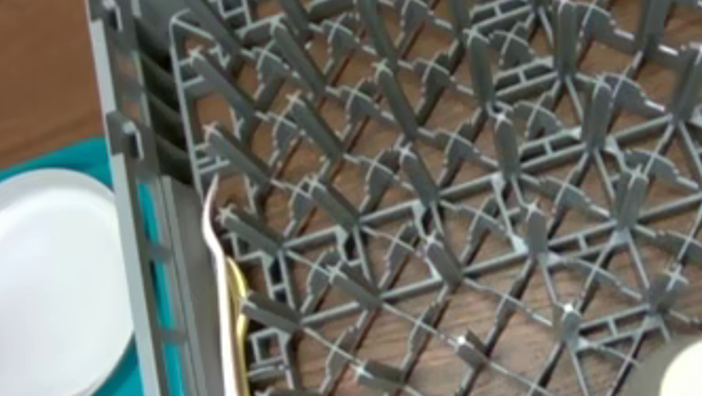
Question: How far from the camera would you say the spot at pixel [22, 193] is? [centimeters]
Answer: 53.3cm.

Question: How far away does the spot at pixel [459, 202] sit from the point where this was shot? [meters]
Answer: 0.434m.

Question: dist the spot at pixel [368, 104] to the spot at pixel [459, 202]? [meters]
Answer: 0.091m.

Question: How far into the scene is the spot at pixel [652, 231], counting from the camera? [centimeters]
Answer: 38.6cm.

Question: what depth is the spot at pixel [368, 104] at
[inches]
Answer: 18.3in.

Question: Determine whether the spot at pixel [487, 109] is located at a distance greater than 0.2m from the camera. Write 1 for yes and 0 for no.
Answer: 1

